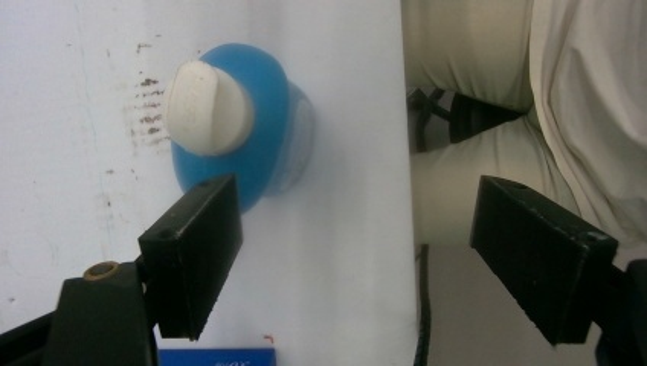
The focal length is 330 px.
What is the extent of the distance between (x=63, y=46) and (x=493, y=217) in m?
0.394

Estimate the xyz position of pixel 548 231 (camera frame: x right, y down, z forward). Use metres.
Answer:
(0.051, 0.011, 0.074)

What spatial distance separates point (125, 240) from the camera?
1.066 feet

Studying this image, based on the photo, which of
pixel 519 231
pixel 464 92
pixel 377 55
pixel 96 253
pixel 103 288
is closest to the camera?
pixel 103 288

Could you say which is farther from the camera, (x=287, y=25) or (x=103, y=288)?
(x=287, y=25)

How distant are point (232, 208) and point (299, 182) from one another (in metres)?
0.214

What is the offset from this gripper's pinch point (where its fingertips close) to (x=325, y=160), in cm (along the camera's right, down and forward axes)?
(-0.7, -2.7, 19.7)

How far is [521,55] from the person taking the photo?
0.414 m

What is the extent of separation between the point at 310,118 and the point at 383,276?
16.6 centimetres

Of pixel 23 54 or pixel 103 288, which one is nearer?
pixel 103 288

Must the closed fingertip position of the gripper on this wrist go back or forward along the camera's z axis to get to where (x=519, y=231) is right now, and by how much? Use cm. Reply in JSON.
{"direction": "back", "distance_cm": 2.9}

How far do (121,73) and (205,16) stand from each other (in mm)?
98

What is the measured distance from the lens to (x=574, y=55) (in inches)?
15.23

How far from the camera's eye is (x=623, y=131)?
0.356 meters

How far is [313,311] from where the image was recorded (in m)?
0.321

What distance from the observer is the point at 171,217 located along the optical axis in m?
0.077

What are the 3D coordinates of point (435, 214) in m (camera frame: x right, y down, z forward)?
(0.151, 0.042, 0.440)

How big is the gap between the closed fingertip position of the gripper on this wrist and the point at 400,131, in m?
0.208

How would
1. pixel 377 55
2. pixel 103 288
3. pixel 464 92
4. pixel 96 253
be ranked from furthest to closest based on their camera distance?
pixel 464 92
pixel 96 253
pixel 377 55
pixel 103 288

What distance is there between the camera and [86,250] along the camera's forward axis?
0.328 metres

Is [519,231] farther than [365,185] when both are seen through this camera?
No

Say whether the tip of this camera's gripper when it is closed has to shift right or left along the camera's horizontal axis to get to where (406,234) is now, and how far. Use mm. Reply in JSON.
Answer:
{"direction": "right", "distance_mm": 69}

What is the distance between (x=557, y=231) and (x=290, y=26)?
28.7cm

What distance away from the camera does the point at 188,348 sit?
33.1 centimetres

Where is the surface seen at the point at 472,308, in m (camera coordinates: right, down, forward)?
(0.442, 0.372, 0.966)

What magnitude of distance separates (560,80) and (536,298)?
1.393 ft

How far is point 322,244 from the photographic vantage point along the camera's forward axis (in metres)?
0.316
